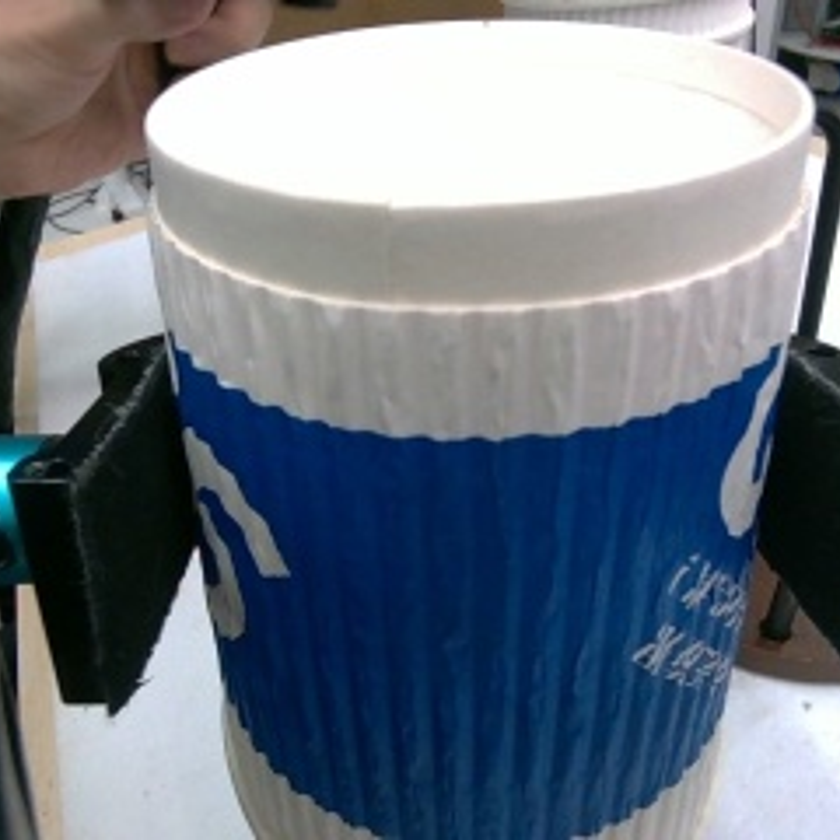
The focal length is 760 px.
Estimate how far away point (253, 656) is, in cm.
8.7
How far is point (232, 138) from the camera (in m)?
0.07
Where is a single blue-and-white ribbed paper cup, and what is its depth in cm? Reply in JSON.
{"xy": [477, 435], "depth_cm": 6.4}
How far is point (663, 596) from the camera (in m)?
0.08
